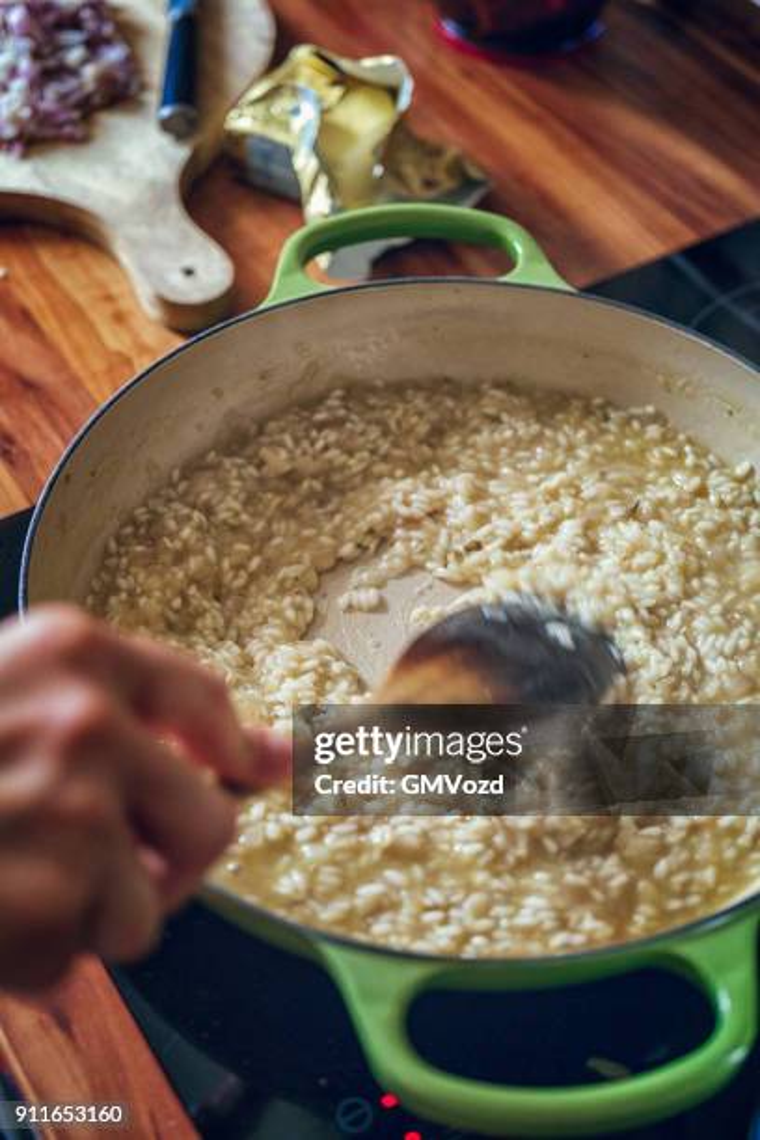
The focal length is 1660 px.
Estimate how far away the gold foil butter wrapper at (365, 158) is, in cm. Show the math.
Opposite edges: (281, 62), (407, 242)
True size ~ 10.3 cm
Size in pixels = sqrt((407 - 281)**2 + (242 - 62)**2) = 220 px
Depth = focal length * true size / size in pixels = 1660 * 10.3 / 220 = 77.7 cm
